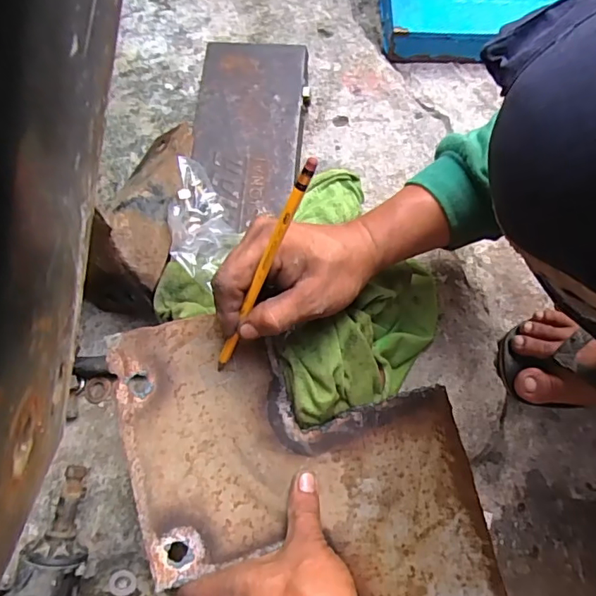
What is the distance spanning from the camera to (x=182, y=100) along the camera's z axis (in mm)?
594

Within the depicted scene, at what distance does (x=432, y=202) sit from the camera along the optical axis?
1.202 ft

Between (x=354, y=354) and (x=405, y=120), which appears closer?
(x=354, y=354)

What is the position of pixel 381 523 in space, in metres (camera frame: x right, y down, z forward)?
(0.067, 0.181, 0.403)

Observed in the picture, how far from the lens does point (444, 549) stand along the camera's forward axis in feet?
1.34

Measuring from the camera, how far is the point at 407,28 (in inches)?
23.83

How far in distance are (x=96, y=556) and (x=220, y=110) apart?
0.44m

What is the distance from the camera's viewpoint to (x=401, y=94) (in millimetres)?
590

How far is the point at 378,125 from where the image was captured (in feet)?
1.85

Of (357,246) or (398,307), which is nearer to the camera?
(357,246)

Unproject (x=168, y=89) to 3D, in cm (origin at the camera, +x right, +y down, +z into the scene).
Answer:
(-15.4, -24.9, 59.7)

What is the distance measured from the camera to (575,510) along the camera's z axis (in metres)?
0.47

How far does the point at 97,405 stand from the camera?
470 mm

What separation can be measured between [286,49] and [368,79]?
10.7cm

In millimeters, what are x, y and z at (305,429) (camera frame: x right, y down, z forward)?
(6, 106, 405)

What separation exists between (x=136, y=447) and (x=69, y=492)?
79 mm

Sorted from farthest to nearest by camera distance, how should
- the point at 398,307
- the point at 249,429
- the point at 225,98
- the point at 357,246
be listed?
the point at 225,98 → the point at 398,307 → the point at 249,429 → the point at 357,246

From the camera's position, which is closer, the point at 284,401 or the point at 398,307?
the point at 284,401

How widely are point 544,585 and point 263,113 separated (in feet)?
1.72

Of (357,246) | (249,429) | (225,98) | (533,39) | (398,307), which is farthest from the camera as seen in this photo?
(225,98)

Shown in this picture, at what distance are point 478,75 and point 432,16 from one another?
0.10m

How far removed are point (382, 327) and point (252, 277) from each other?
0.558ft

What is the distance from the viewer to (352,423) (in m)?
0.41
